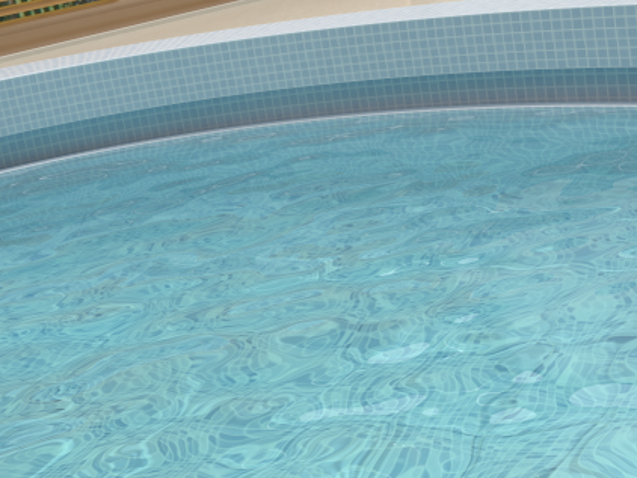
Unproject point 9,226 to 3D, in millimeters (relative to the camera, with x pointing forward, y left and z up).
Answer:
(4124, 925, 37)

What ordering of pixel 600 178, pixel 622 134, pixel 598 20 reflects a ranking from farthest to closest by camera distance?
pixel 598 20
pixel 622 134
pixel 600 178

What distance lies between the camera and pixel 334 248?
3289 millimetres

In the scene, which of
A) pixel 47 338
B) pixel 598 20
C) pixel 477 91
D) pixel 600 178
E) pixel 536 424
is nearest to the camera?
pixel 536 424

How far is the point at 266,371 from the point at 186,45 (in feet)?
8.53

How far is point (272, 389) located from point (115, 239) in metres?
1.40

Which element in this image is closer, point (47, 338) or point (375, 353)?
point (375, 353)

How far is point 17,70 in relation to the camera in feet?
16.7

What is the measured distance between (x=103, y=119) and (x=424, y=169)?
1666 millimetres

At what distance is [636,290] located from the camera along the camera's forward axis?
2.62 metres

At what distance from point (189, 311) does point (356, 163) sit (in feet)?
4.14

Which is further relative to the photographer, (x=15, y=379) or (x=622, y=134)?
(x=622, y=134)

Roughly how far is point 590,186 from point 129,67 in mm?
2149

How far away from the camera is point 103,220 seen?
399 centimetres

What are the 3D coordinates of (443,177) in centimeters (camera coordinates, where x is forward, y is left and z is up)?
(378, -35, 18)

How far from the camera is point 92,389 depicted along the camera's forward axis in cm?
264

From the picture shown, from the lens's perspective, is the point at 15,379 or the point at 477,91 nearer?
the point at 15,379

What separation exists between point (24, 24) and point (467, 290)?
167 inches

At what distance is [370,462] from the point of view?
6.90 feet

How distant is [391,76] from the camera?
475 cm

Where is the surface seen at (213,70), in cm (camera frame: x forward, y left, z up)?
(496, 38, 62)

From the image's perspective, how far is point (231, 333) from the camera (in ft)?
9.22

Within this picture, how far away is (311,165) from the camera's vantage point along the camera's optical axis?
13.9ft
